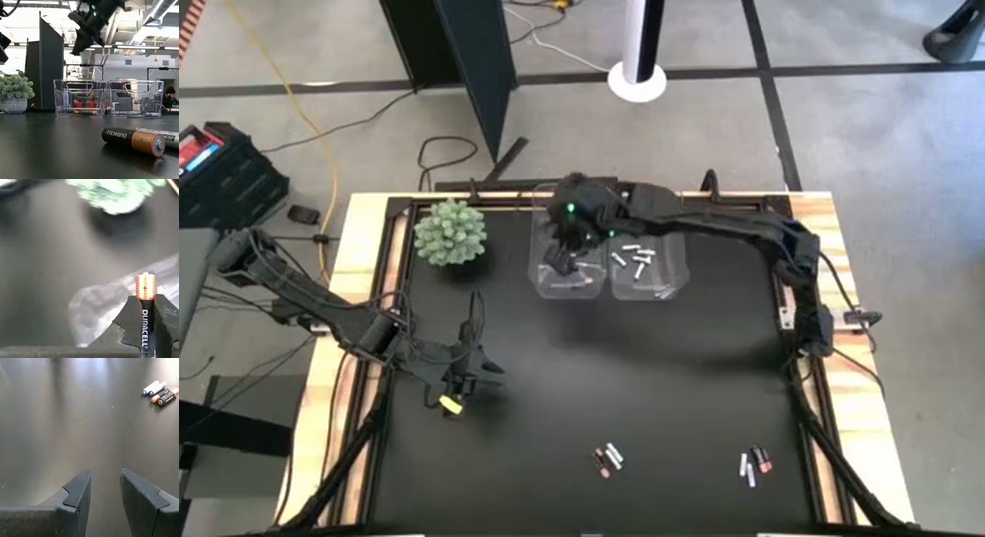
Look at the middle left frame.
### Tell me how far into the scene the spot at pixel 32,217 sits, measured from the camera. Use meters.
0.411 meters.

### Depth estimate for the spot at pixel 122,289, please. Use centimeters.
32.1 centimeters.

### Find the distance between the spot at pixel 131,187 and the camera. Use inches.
11.8 inches.

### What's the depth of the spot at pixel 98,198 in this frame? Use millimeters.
321 millimeters.

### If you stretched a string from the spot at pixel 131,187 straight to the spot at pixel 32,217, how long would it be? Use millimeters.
204 millimeters.

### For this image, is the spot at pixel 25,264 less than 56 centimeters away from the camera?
Yep.

